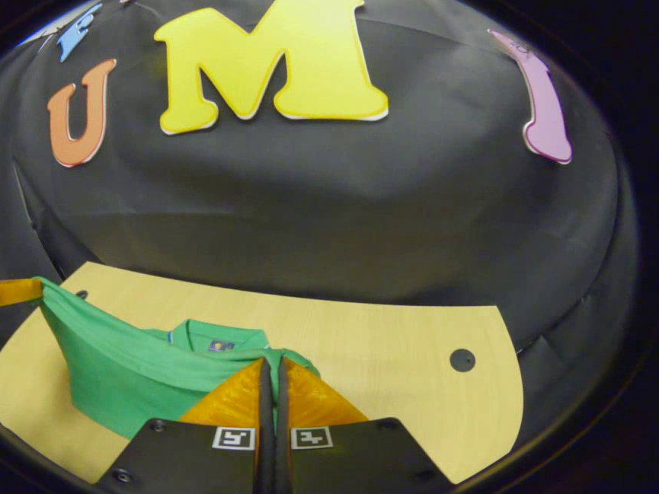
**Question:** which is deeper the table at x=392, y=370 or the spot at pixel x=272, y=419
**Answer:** the table at x=392, y=370

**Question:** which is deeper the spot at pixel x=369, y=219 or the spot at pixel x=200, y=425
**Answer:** the spot at pixel x=369, y=219

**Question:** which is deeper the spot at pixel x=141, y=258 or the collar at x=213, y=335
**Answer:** the spot at pixel x=141, y=258

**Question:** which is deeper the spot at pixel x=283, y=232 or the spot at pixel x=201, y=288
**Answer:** the spot at pixel x=201, y=288

